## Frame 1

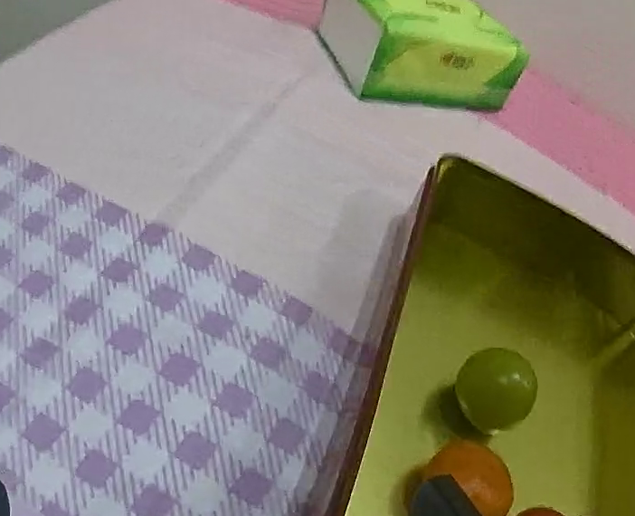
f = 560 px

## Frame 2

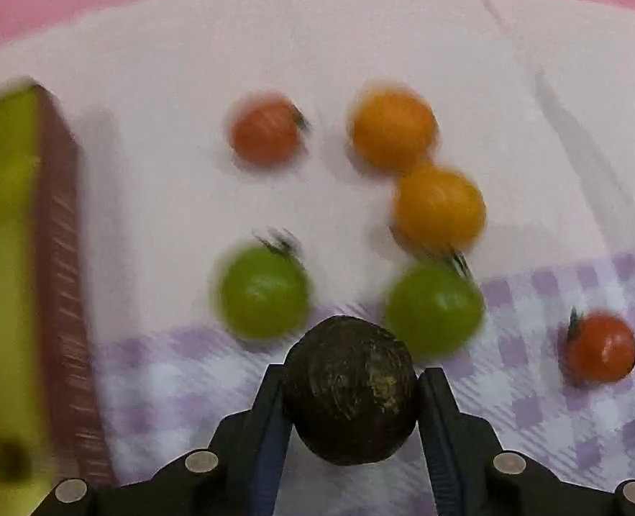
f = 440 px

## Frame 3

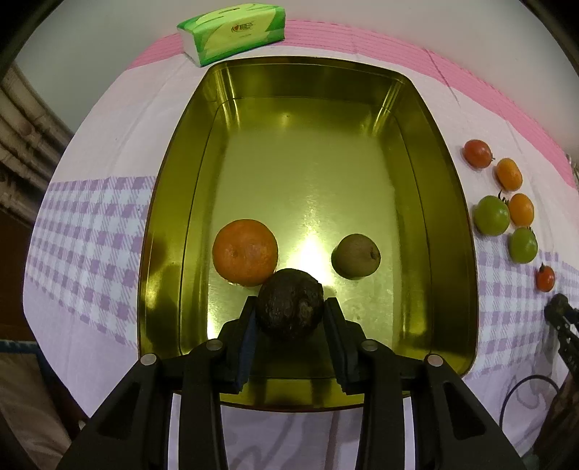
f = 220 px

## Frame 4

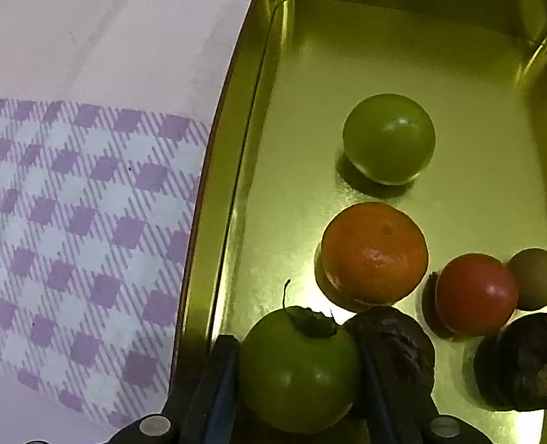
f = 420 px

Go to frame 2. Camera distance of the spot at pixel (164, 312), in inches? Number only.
6.9
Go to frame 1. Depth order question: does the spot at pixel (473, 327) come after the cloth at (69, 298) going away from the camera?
yes
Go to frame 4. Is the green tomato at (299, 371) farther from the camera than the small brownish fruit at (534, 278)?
no
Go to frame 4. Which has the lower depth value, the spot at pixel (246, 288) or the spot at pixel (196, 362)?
spot at pixel (196, 362)
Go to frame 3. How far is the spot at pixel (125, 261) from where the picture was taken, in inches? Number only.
5.5
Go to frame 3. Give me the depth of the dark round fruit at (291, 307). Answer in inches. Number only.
4.0
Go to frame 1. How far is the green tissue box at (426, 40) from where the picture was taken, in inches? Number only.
13.9
